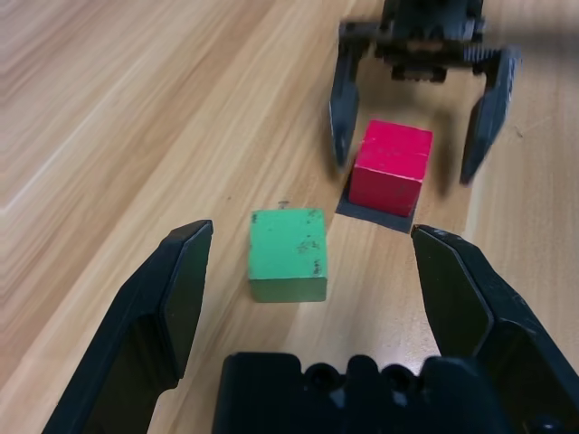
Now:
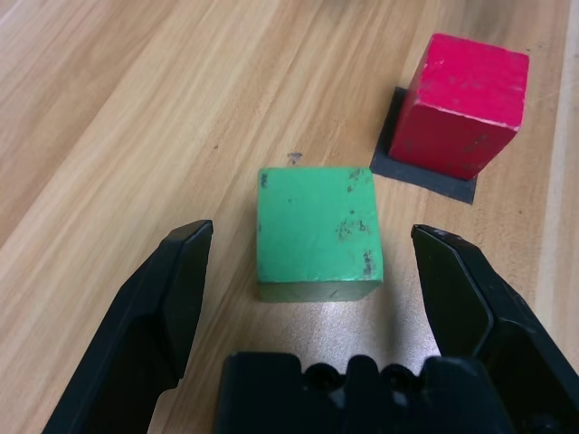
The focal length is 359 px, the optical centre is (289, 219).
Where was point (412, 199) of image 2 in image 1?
[365, 231]
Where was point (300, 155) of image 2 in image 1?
[287, 202]
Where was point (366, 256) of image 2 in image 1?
[316, 262]
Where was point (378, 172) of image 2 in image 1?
[342, 212]
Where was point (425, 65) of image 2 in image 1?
[363, 141]
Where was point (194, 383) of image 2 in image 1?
[210, 356]
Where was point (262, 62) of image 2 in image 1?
[263, 139]
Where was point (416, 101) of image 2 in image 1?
[355, 165]
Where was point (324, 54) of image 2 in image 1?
[307, 131]
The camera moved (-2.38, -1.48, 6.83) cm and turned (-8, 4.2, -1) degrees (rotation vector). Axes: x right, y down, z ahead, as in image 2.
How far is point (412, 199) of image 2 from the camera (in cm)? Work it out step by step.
Same point in image 1: (365, 231)
Lens distortion: small
Without the rotation = (365, 231) rotated by (8, -4.2, 1) degrees = (338, 182)
Parallax in x = 338 - 412 = -74 px
Pixels from centre = 338 - 289 = 49 px
Depth = (focal length * move right - pixels from centre * move ahead) / parallax = (359 * (-2.38) - 49 * 6.83) / (-74) = (-854.42 - 334.67) / (-74) = -1189.09 / (-74) = 16.1 cm
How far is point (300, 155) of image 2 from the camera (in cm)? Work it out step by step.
Same point in image 1: (287, 202)
Lens distortion: small
Without the rotation = (287, 202) rotated by (8, -4.2, 1) degrees = (261, 151)
Parallax in x = 261 - 300 = -39 px
Pixels from centre = 261 - 289 = -28 px
Depth = (focal length * move right - pixels from centre * move ahead) / parallax = (359 * (-2.38) - (-28) * 6.83) / (-39) = (-854.42 - (-191.24)) / (-39) = -663.18 / (-39) = 17.0 cm
